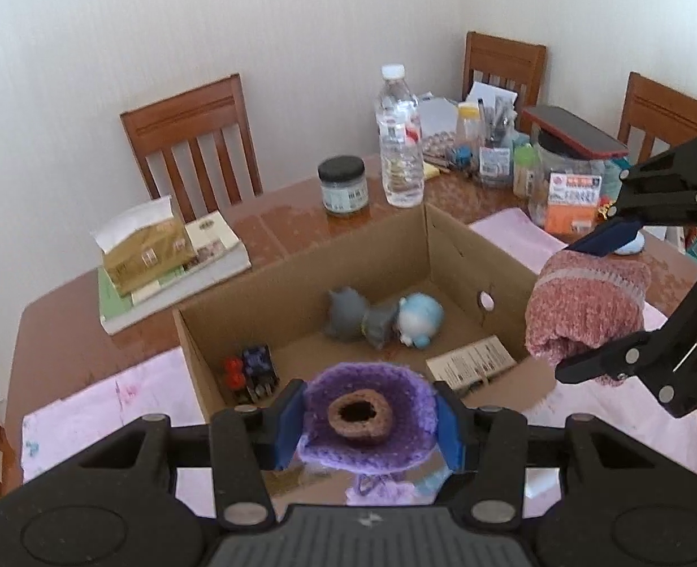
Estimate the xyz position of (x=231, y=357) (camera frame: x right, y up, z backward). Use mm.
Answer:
(-123, -76, -425)

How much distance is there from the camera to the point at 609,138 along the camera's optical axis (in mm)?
448

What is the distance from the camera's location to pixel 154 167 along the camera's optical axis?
1177 millimetres

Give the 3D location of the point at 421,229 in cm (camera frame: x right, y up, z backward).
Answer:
(8.1, 6.0, -46.0)

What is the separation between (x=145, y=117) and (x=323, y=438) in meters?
1.25

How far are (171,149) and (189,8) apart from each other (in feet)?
1.46

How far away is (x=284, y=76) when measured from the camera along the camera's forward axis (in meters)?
1.26

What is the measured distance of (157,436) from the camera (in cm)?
8.4

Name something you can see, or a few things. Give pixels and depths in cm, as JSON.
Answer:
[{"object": "box", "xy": [315, 253], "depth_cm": 41.1}]

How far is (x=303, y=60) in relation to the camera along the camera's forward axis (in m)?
1.26

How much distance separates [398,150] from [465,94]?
1106 mm

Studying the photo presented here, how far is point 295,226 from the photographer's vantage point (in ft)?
2.15

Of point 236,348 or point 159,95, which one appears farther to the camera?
point 159,95

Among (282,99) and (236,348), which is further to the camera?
(282,99)

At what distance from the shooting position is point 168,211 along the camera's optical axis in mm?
565

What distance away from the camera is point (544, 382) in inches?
12.91

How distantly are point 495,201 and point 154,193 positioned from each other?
1.01 metres
